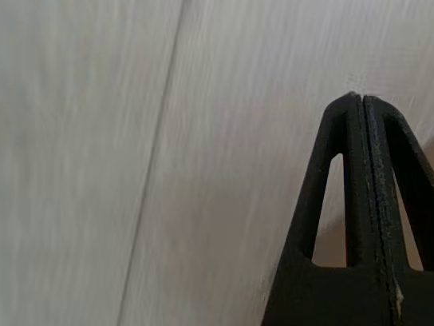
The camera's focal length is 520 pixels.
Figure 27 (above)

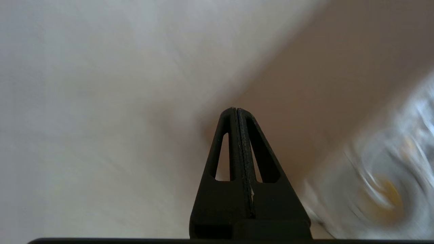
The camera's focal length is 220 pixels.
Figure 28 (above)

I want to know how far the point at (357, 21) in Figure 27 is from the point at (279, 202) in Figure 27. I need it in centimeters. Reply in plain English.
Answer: Straight line: 9.3 centimeters.
